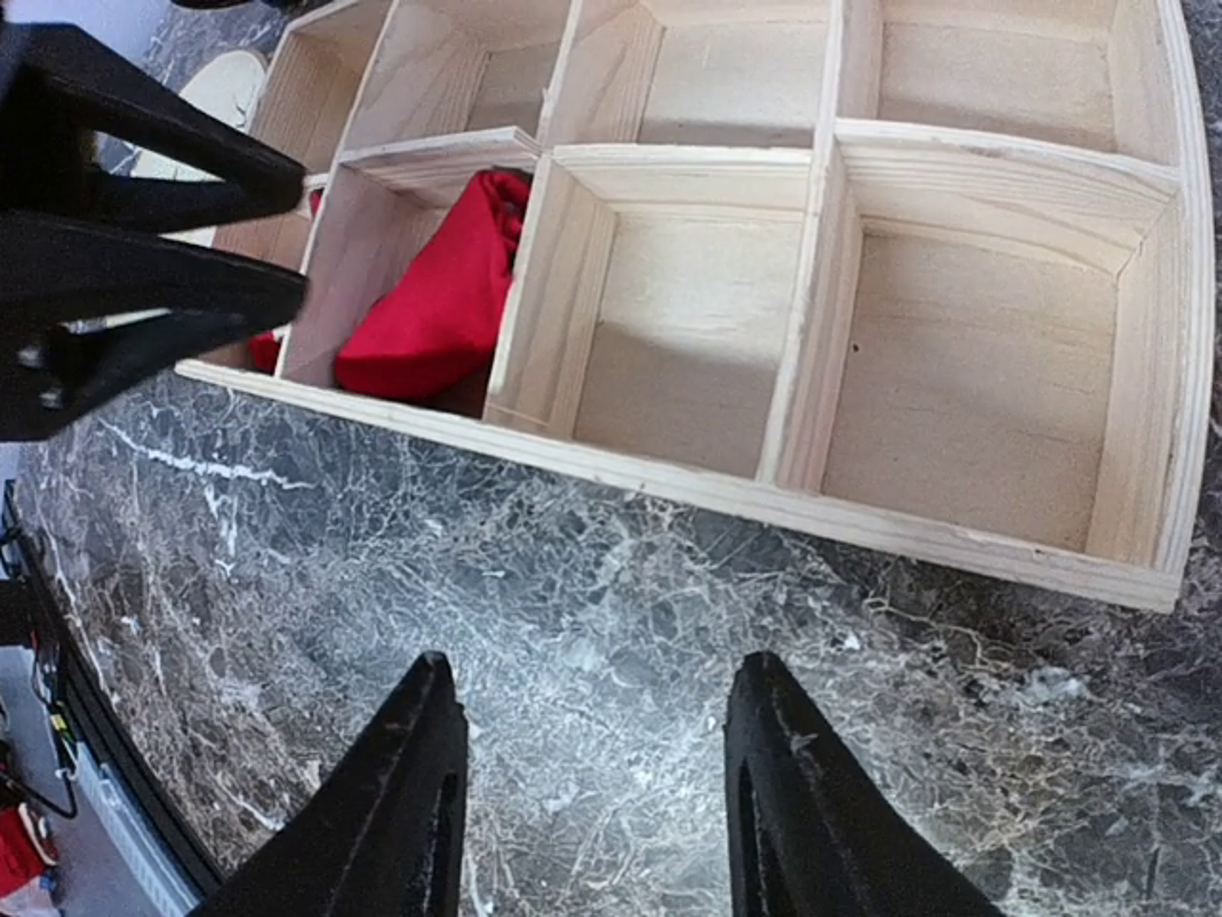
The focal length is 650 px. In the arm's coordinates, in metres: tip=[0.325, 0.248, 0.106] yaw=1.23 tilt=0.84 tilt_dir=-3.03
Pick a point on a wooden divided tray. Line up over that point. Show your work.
Wooden divided tray: at (783, 237)
Going straight down, the gripper lands at: (761, 614)
Offset right in the image: about 0.012 m
Offset up in the image: about 0.102 m
Image right, in the arm's axes = (cos(yaw), sin(yaw)) = (cos(1.23), sin(1.23)) = (0.334, 0.942)
Image up, in the arm's axes = (-sin(yaw), cos(yaw)) = (-0.942, 0.334)
Move = offset right * image right + offset up * image up = 0.012 * (0.334, 0.942) + 0.102 * (-0.942, 0.334) = (-0.092, 0.045) m
Target = tip + move = (0.325, 0.248) + (-0.092, 0.045) = (0.233, 0.293) m
Distance to move = sqrt((-0.092)^2 + 0.045^2) = 0.102 m
Lined up already (within 0.02 m)? 0.102 >= 0.02, so no
